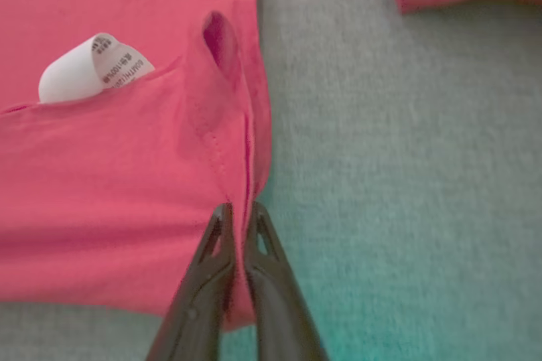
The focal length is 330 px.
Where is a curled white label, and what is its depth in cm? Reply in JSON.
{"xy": [94, 69], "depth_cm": 11.7}
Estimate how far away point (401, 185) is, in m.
0.113
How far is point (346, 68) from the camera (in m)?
0.129
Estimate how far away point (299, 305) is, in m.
0.067
